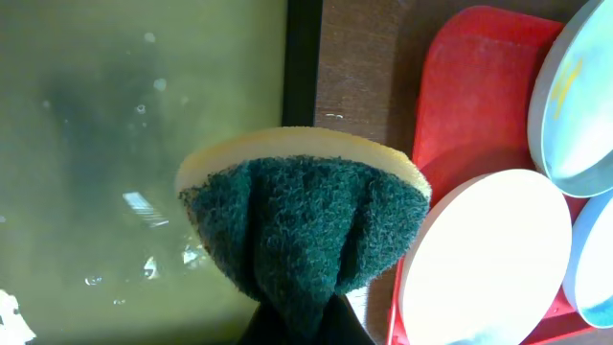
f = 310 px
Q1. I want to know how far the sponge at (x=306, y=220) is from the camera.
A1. 7 cm.

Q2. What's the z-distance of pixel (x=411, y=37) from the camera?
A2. 22 cm.

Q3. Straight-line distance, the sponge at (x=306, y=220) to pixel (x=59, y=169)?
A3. 16 cm.

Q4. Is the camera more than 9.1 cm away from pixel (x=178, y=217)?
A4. Yes.

